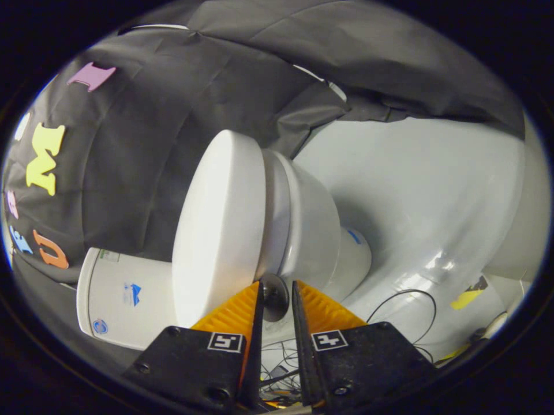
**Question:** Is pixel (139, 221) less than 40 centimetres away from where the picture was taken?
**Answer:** No.

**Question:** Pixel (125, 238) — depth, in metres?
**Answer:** Roughly 0.766 metres.

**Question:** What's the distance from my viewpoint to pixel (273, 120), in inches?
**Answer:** Roughly 33.5 inches.

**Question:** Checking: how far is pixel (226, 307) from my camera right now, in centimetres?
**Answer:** Roughly 10.5 centimetres.

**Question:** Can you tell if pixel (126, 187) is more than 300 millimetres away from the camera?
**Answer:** Yes.

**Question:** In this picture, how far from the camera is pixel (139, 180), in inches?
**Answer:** Roughly 27.2 inches.

